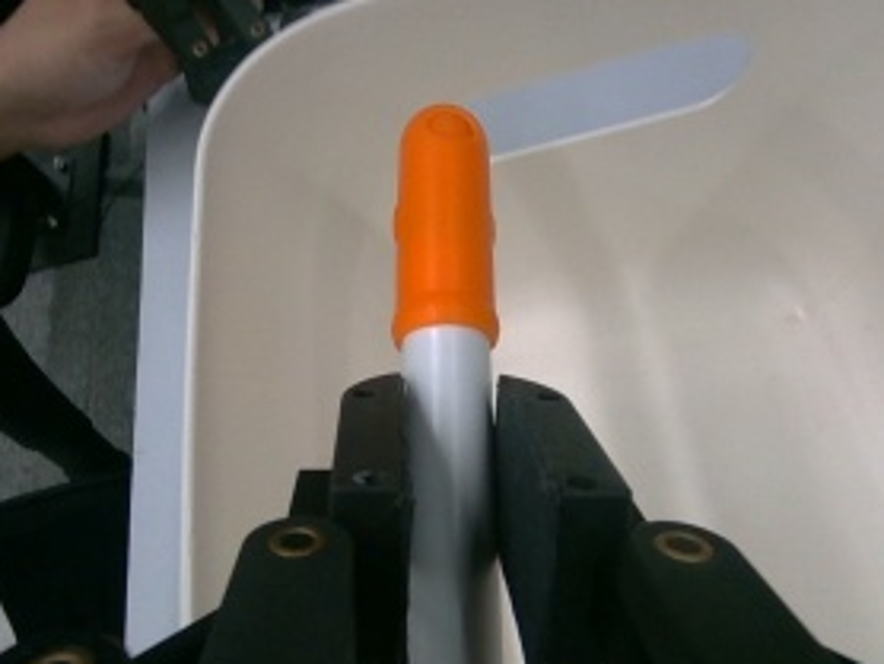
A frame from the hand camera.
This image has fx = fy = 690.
the cap at (443, 223) width across (centimetres): 1.7
